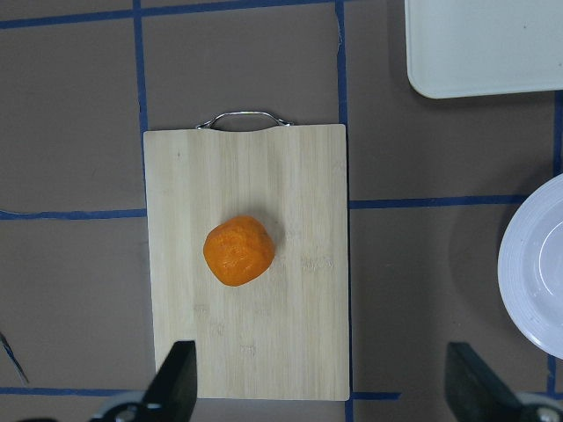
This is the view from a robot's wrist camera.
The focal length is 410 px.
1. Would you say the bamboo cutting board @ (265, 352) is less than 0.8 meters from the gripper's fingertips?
Yes
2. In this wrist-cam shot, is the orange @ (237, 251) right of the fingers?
No
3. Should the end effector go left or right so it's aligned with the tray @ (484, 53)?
Right
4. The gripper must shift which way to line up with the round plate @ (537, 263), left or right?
Right
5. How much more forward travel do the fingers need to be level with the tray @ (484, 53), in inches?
13 inches
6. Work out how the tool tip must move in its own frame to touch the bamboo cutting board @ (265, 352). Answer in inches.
Left 1 inch, then down 6 inches, then forward 13 inches
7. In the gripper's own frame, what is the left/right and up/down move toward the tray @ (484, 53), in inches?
Right 8 inches, then up 8 inches
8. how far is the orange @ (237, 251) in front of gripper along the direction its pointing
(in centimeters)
26 centimeters
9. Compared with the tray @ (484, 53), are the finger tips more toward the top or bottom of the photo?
Bottom
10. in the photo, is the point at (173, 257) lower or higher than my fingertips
Higher
